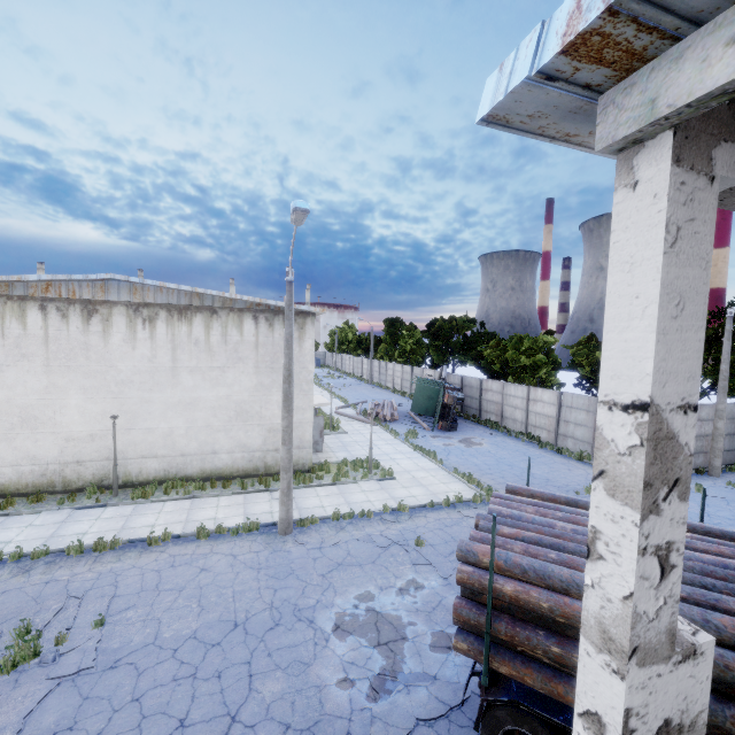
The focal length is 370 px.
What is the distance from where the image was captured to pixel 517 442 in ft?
83.6

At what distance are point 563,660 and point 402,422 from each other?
85.5 feet

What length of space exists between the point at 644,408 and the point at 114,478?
18017 millimetres

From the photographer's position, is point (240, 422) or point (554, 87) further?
point (240, 422)

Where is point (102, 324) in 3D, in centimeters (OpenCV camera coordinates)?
(-1091, -177, 1514)

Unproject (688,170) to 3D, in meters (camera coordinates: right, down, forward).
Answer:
(1.66, -1.02, 1.90)

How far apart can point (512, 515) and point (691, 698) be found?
15.2 ft

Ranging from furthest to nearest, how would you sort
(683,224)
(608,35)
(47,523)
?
(47,523) > (683,224) > (608,35)

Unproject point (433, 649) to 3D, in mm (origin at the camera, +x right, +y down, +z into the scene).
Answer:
(1442, 6155, 8023)

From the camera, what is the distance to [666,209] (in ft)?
6.14

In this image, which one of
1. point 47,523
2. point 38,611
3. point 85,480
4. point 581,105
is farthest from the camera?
point 85,480

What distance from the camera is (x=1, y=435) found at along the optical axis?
47.2ft

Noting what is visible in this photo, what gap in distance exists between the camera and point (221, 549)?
37.9ft

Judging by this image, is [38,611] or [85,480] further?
[85,480]

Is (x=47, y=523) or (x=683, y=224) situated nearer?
(x=683, y=224)

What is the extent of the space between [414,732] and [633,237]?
8208mm

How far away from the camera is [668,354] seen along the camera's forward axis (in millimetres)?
1958

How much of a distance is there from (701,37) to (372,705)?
363 inches

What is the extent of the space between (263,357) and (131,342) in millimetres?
5405

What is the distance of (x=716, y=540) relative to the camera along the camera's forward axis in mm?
5934

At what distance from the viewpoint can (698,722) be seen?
2297 mm

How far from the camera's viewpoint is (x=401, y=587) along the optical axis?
1002 centimetres

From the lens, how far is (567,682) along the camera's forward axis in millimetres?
4961
